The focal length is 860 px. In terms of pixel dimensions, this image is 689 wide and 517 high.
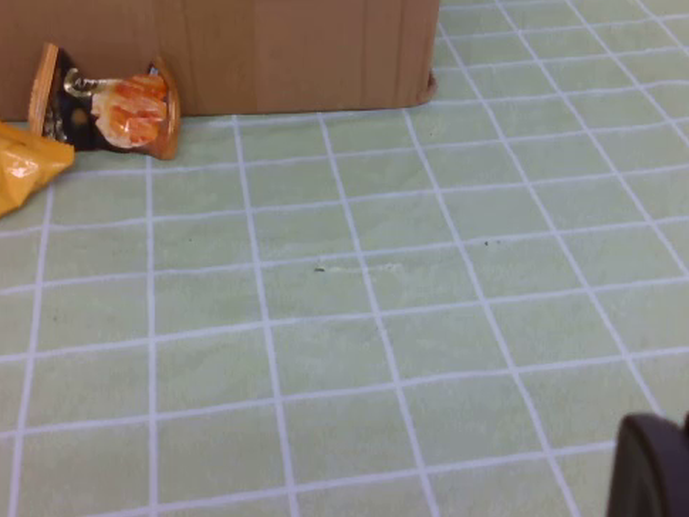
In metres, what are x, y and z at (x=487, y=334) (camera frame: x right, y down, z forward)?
(0.063, 0.033, 0.378)

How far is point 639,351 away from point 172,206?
232 millimetres

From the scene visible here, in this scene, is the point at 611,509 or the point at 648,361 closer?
the point at 611,509

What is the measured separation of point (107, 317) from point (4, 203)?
0.090m

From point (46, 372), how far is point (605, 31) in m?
0.430

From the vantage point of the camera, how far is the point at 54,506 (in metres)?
0.310

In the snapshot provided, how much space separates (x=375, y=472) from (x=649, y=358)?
13.3cm

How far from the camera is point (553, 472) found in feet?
1.075

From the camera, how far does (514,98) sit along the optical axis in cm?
52.3

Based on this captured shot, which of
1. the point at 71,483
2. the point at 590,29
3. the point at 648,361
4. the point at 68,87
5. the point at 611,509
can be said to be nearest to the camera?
the point at 611,509

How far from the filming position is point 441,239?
0.425 meters

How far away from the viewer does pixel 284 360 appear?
364 millimetres

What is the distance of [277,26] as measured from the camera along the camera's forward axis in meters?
0.457

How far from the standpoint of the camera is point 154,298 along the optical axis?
1.271 ft

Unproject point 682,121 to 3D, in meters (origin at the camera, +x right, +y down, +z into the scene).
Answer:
(0.197, -0.080, 0.509)

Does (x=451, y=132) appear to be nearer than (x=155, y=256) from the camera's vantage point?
No

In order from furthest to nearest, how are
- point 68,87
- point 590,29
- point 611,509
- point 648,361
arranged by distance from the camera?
point 590,29 > point 68,87 > point 648,361 > point 611,509

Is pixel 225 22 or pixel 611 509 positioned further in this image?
pixel 225 22

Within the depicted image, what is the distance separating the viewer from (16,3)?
0.432 metres

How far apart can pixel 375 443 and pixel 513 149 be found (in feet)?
0.707

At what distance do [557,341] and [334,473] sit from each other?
0.389ft

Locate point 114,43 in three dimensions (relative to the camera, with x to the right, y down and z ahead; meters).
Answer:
(-0.122, -0.114, 0.455)

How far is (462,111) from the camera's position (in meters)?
0.511
